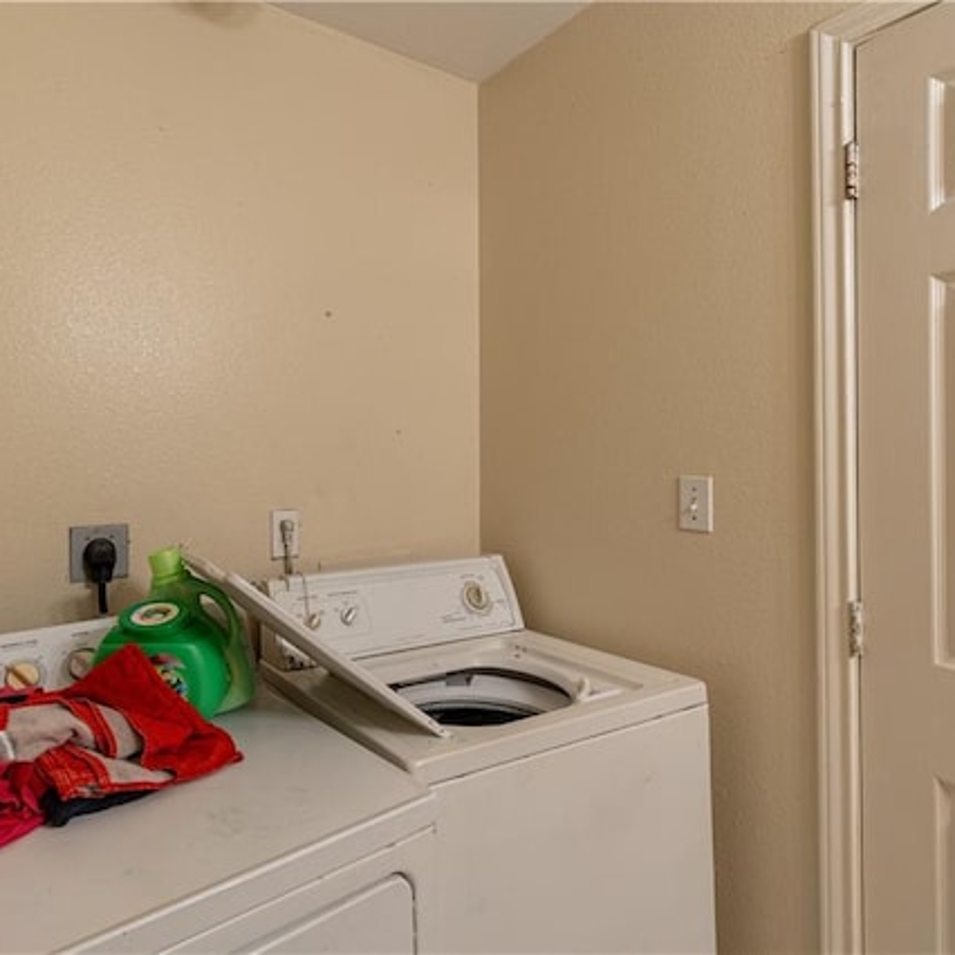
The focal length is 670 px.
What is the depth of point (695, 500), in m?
1.531
